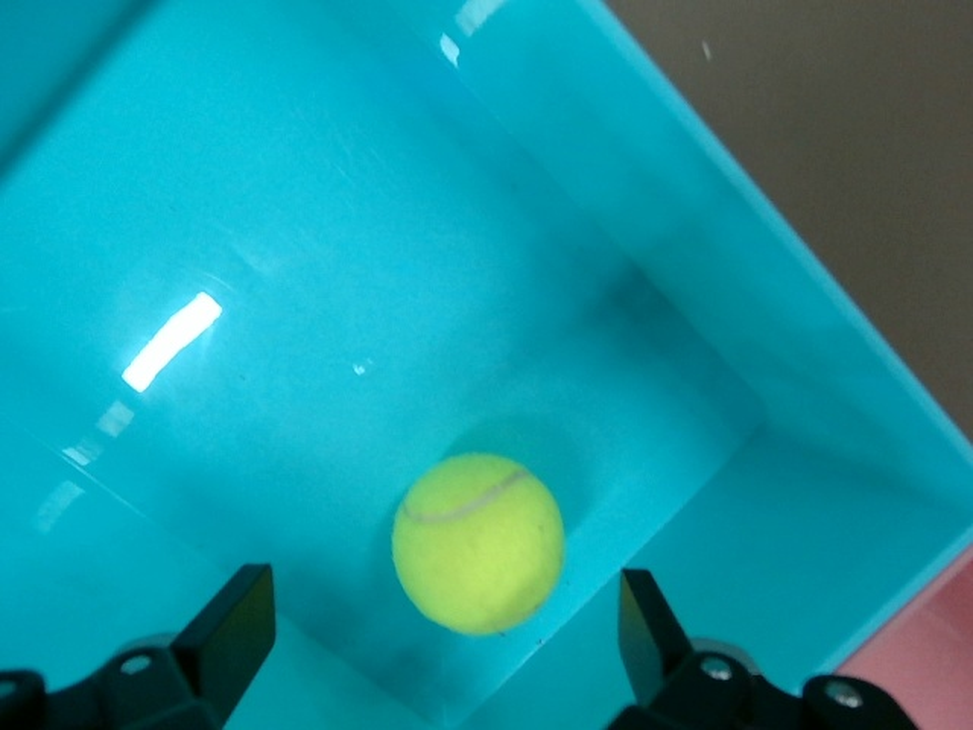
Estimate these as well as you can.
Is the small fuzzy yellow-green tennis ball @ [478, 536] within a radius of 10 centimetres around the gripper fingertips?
yes
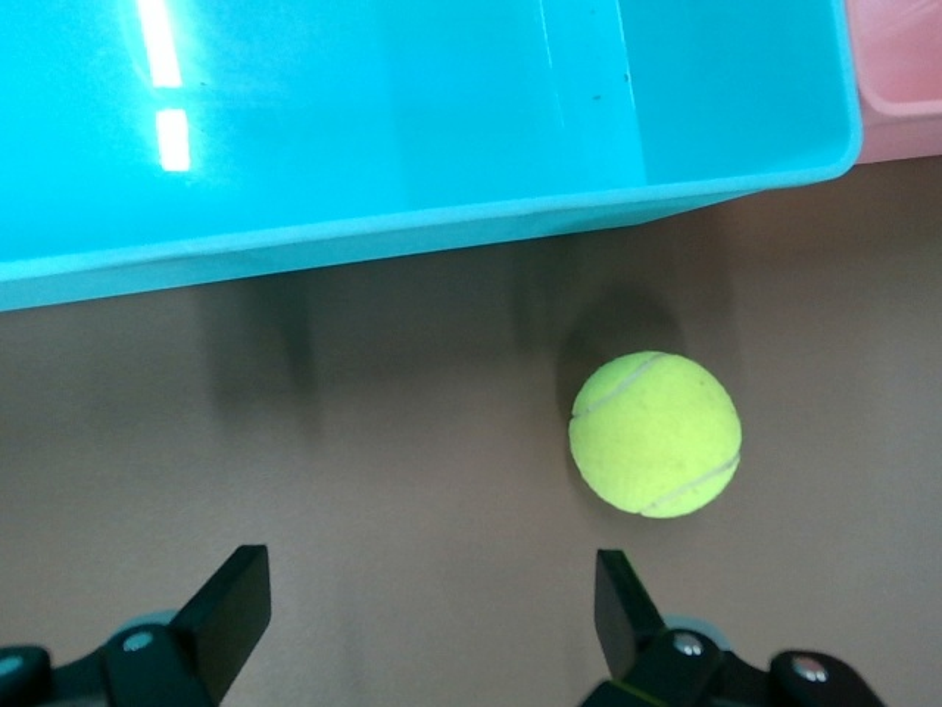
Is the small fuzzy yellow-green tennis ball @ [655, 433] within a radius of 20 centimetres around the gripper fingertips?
yes
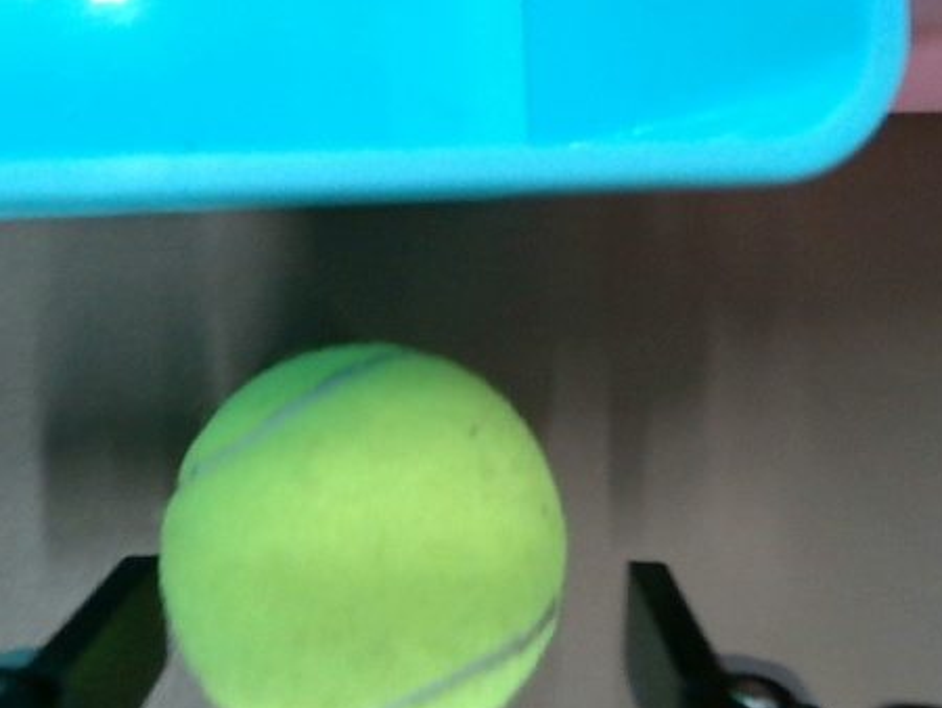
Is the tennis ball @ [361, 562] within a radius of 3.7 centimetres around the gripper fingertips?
no
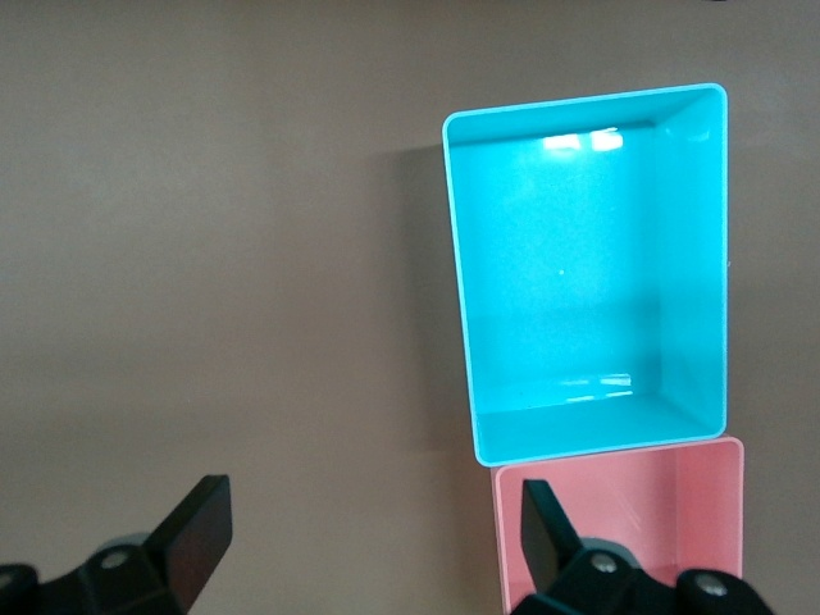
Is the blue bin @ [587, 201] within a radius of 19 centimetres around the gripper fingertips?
no
